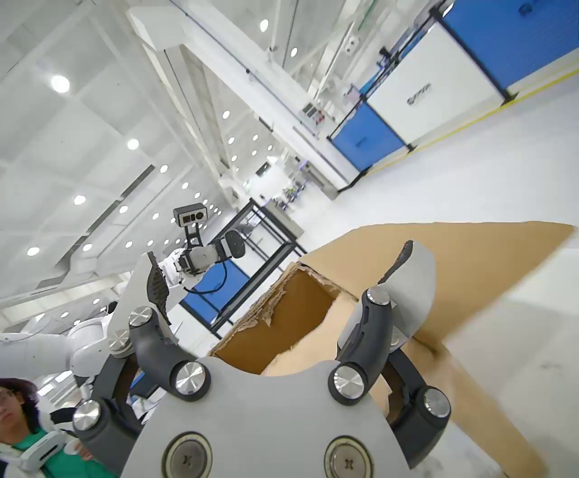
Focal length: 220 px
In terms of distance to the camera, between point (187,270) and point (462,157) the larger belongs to point (462,157).
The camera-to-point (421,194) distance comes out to 2.0 meters.
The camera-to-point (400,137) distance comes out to 3.2 meters.
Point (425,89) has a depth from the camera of 2.4 meters.
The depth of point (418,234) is 0.2 meters.
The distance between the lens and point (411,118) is 2.9 meters.
